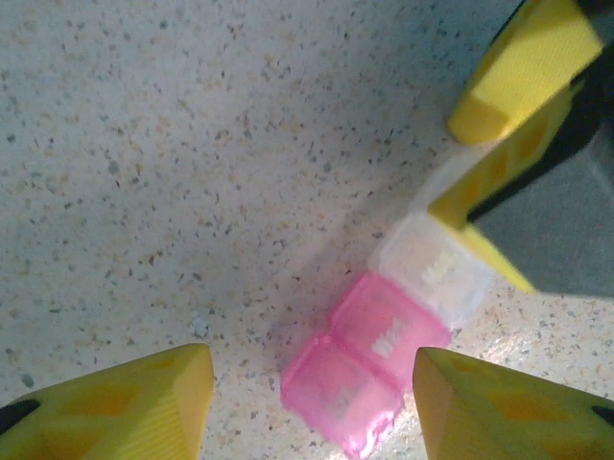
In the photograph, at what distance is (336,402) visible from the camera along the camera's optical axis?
0.13m

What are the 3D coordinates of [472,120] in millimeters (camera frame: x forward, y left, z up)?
(155, -69, 46)

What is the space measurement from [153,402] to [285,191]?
0.10 metres

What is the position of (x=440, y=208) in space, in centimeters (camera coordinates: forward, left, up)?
(12.4, -4.4, 0.7)

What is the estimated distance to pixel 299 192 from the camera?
155mm

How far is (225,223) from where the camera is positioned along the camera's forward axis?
15.1 centimetres

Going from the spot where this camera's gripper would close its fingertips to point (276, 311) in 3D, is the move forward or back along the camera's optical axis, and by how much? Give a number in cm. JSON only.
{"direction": "forward", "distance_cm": 5.8}

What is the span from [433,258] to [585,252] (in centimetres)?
6.6

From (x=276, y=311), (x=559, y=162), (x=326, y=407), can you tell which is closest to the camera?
(x=559, y=162)

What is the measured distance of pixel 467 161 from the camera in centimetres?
16.6

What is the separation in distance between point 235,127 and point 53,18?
0.08m

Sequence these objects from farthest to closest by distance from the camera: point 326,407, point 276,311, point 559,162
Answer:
1. point 276,311
2. point 326,407
3. point 559,162

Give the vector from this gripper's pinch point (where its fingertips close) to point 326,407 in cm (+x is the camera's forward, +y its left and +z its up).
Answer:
(3.4, -0.5, -2.7)

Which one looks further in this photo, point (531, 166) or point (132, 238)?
point (132, 238)

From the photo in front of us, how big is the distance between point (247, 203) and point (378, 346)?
0.245 feet

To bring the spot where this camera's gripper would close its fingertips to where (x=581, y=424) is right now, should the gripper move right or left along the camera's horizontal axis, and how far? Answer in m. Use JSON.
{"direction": "right", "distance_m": 0.042}

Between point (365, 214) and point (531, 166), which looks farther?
point (365, 214)

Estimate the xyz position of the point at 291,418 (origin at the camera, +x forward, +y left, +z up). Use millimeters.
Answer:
(149, 6, -76)

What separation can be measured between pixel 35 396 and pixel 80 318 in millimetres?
85

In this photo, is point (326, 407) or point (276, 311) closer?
point (326, 407)

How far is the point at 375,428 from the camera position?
0.13 m

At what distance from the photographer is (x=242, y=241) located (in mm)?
151

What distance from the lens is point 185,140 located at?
15.1 cm

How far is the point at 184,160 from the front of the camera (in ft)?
0.49

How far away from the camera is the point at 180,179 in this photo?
15.0 cm

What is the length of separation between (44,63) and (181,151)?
0.207 feet

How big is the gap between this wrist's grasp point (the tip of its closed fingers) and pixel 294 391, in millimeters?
42
